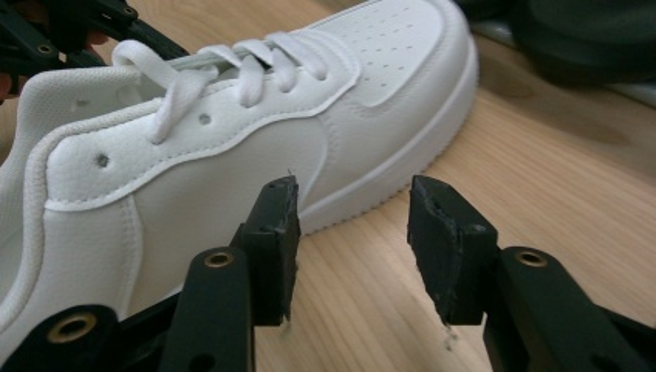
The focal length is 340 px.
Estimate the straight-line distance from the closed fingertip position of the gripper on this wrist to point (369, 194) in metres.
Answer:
0.05

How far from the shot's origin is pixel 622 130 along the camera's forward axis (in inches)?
6.50

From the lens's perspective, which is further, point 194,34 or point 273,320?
point 194,34

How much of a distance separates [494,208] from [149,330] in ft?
0.49

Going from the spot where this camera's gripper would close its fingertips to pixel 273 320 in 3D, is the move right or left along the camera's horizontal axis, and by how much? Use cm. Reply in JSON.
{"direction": "left", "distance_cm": 2.1}

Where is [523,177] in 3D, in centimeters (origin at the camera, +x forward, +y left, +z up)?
(16.4, -9.6, 0.4)

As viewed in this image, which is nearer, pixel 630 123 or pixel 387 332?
pixel 387 332

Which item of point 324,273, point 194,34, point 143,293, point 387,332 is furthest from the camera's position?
point 194,34

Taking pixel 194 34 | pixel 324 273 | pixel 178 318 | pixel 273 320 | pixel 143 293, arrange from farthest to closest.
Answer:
pixel 194 34 → pixel 324 273 → pixel 143 293 → pixel 273 320 → pixel 178 318

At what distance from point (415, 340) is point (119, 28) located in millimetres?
233

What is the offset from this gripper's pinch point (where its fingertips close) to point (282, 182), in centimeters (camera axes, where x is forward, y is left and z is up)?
(-1.5, 2.2, 0.7)

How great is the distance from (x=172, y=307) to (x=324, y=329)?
97mm

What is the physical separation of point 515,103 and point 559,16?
4.5 cm

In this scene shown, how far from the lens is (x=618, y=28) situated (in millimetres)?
152

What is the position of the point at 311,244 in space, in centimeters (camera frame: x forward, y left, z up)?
(17.1, 0.8, -3.0)

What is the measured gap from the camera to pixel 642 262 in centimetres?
13.4

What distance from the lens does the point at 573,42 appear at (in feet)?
0.51

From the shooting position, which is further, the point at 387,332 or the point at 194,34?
the point at 194,34

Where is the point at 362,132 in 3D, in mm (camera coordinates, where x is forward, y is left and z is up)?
(143, -15, 22)

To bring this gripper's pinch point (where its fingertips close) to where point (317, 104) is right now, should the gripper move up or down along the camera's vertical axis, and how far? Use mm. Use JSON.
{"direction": "up", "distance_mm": 39}

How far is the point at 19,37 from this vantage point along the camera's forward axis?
0.487 feet

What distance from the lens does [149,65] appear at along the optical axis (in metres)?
0.12

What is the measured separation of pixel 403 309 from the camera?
14.5 centimetres

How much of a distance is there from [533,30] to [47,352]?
21.4cm

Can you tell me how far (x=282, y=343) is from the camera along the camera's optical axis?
149 mm

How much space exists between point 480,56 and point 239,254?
0.21 metres

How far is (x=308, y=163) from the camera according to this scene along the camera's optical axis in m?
0.14
